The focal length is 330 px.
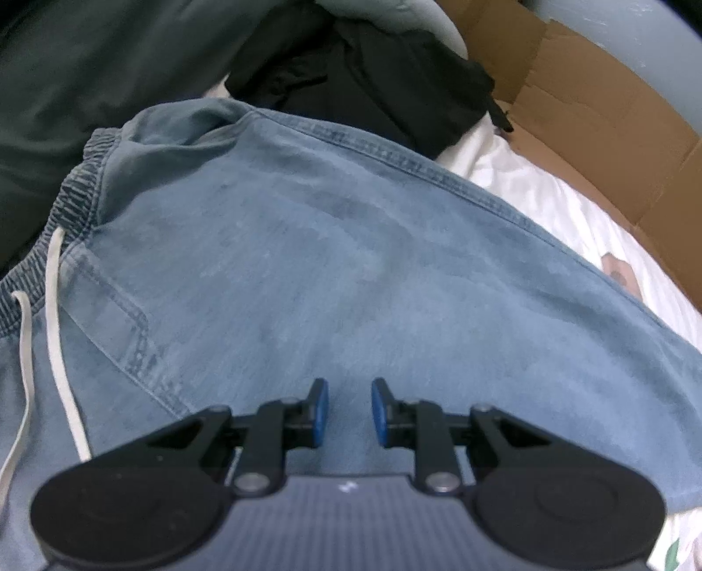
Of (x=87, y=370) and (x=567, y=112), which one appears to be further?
(x=567, y=112)

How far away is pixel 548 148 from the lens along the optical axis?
0.394m

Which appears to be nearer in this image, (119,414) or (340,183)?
(119,414)

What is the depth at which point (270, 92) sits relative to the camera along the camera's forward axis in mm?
264

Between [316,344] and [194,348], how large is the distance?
0.249 ft

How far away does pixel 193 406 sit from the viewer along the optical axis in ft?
0.556

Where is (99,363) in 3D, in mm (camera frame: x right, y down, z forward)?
(-171, 40, 170)

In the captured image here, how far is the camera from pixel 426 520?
4.7 centimetres

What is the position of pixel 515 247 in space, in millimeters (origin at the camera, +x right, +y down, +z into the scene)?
(132, -47, 235)

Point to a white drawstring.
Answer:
(56, 334)

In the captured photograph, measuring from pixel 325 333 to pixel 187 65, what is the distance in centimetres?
30.2

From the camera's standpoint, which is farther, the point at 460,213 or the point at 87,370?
the point at 460,213

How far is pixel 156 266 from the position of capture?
19.7 cm

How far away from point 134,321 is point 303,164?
165mm

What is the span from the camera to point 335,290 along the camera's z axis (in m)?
0.208

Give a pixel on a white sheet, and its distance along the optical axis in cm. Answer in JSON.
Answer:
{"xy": [548, 193], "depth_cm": 30.7}

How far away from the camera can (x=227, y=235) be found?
0.205 meters

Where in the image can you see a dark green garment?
(88, 78)

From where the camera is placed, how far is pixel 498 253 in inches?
9.21

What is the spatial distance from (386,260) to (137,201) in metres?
0.208
